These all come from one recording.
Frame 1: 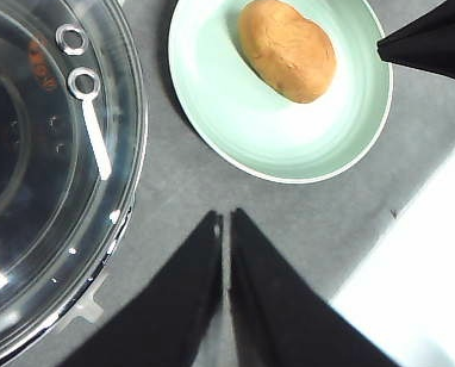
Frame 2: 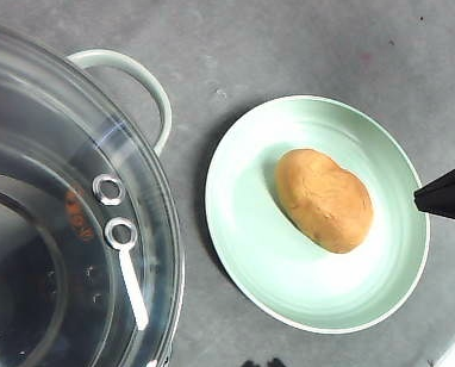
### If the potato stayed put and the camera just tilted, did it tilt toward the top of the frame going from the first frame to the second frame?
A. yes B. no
A.

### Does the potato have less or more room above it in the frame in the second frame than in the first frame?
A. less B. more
B.

